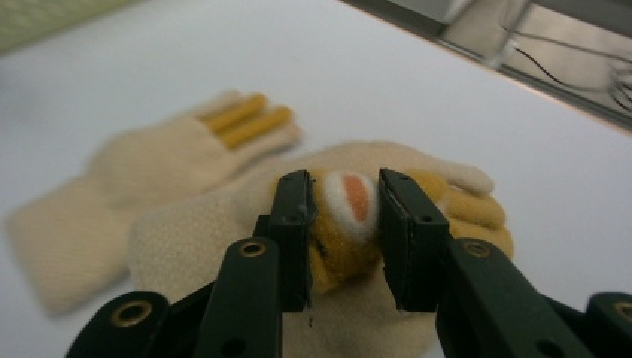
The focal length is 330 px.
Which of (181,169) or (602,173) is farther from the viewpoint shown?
(602,173)

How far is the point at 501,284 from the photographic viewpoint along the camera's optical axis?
0.059 metres

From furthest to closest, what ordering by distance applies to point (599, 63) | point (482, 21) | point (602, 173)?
point (482, 21) → point (599, 63) → point (602, 173)

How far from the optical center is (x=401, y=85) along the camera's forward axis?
0.323m

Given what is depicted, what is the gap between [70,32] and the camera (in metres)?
0.329

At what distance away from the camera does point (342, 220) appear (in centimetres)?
9.6

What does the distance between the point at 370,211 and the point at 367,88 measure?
24.2 cm

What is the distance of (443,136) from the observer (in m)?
0.286

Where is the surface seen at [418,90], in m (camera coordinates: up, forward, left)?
(0.088, 0.322, -0.102)

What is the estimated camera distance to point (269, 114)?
0.269 meters

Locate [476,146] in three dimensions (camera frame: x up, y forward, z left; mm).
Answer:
(28, 282, -140)

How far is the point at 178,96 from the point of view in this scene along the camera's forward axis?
28.7 centimetres

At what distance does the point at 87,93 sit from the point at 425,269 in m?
0.319

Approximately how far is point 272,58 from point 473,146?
211 millimetres

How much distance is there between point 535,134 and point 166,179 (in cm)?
32.0

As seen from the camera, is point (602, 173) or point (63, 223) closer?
point (63, 223)

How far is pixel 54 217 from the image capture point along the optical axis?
0.211 metres
